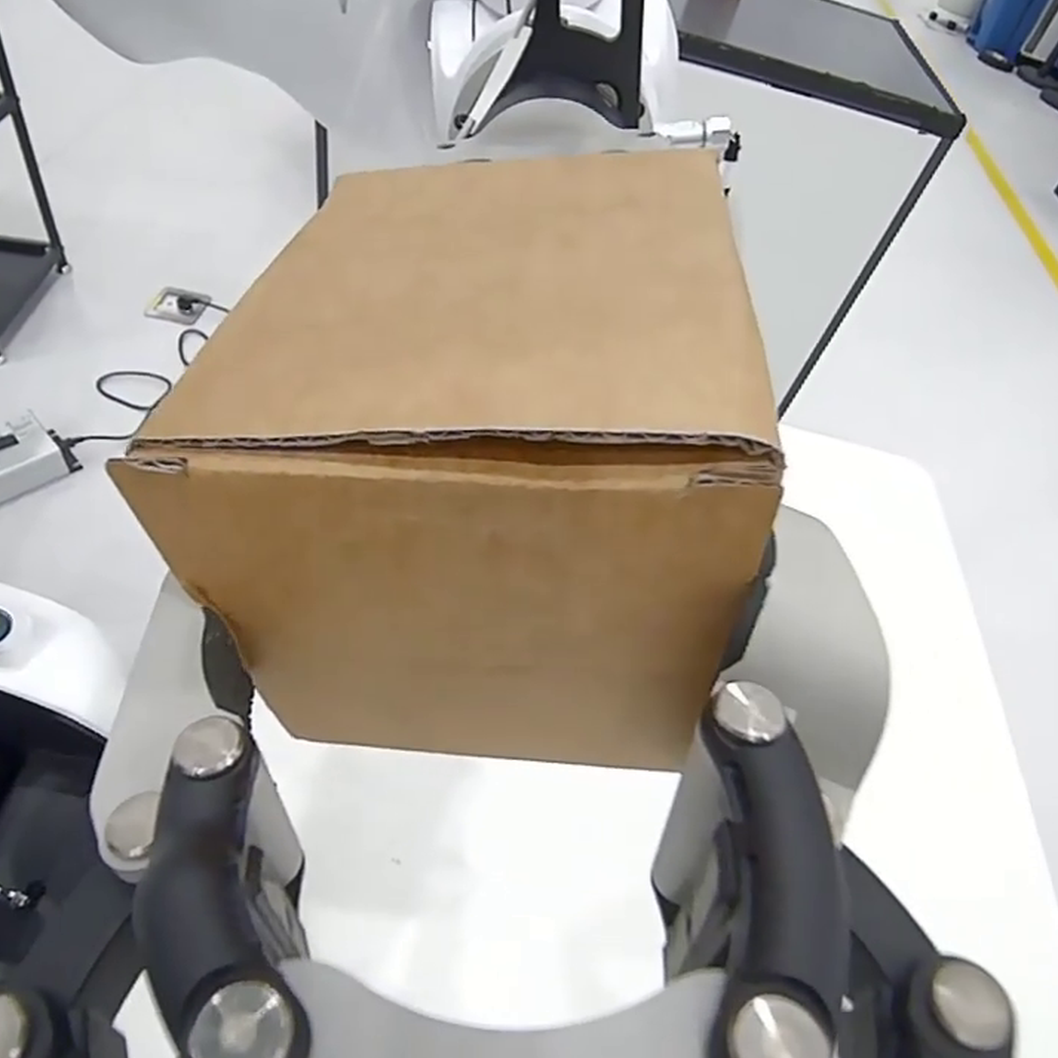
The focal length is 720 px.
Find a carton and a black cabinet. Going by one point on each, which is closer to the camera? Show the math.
Carton: pixel (463, 540), depth ≈ 9.6 cm
Black cabinet: pixel (824, 71), depth ≈ 74.7 cm
Compare the depths: 9.6 < 74.7
Closer: carton
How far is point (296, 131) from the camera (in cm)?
213.5
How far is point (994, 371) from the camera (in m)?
2.06
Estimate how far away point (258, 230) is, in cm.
179.6
